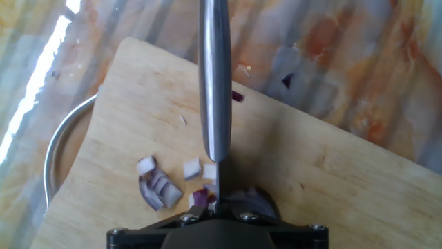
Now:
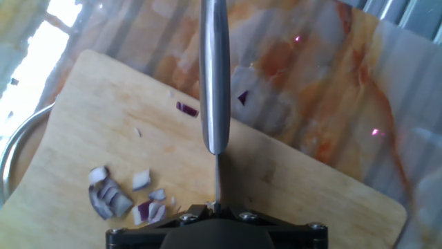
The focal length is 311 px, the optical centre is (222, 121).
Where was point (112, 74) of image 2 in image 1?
[154, 62]
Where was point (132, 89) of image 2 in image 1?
[175, 76]
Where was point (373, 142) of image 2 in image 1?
[425, 121]
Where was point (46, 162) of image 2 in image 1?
[93, 154]
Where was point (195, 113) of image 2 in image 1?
[240, 98]
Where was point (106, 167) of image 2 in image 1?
[153, 156]
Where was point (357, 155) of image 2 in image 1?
[410, 135]
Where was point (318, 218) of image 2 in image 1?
[372, 203]
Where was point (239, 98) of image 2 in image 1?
[283, 81]
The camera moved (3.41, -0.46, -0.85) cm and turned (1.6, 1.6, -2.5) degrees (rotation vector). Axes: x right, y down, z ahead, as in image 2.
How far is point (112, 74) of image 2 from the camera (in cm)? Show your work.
In image 1: (154, 62)
Lens distortion: small
Without the rotation = (154, 62) rotated by (-1.6, -1.6, 2.5) degrees = (148, 68)
Parallax in x = 148 - 112 = 36 px
Pixels from centre = 148 - 222 = -74 px
Depth = (focal length × move right - pixels from centre × move ahead) / parallax = (311 × 3.41 - (-74) × (-0.85)) / 36 = (1060.51 - 62.9) / 36 = 997.61 / 36 = 27.7 cm
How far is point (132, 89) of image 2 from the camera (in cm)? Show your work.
In image 1: (175, 76)
Lens distortion: small
Without the rotation = (175, 76) rotated by (-1.6, -1.6, 2.5) degrees = (168, 82)
Parallax in x = 168 - 132 = 36 px
Pixels from centre = 168 - 222 = -54 px
Depth = (focal length × move right - pixels from centre × move ahead) / parallax = (311 × 3.41 - (-54) × (-0.85)) / 36 = (1060.51 - 45.9) / 36 = 1014.61 / 36 = 28.2 cm
